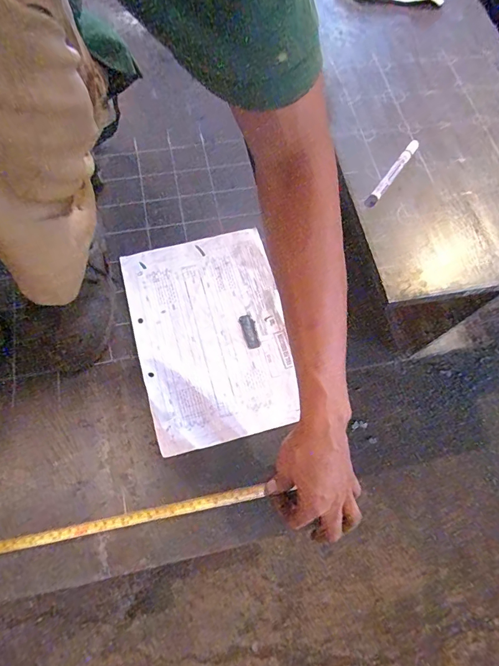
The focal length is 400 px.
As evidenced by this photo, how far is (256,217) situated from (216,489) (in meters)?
0.391

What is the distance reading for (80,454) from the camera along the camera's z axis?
0.496 meters

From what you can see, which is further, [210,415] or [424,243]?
[424,243]

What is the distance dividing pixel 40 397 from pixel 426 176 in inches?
26.09

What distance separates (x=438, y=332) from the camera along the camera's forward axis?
31.41 inches

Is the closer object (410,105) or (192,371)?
(192,371)

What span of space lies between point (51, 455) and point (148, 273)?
27.0 centimetres

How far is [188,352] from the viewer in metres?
0.542

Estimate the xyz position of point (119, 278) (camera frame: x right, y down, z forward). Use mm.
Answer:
(-184, -76, 565)

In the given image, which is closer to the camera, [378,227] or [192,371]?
[192,371]

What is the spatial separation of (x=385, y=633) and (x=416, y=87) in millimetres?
1315

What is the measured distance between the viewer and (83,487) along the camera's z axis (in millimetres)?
481

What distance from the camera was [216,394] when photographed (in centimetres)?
52.1

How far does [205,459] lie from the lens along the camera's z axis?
0.491m

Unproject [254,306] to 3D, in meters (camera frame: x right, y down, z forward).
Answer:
(0.007, -0.038, 0.568)

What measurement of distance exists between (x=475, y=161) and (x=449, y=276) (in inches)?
9.14

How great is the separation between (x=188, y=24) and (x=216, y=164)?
41.7cm

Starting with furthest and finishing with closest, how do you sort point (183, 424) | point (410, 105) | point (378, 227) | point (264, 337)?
point (410, 105) → point (378, 227) → point (264, 337) → point (183, 424)

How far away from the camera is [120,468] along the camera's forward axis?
0.488 meters

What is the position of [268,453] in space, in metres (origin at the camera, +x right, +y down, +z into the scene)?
(0.023, 0.147, 0.488)

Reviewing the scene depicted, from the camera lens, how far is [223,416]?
0.510m

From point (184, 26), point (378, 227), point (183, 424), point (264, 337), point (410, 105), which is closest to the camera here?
point (184, 26)

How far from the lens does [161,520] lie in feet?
1.542
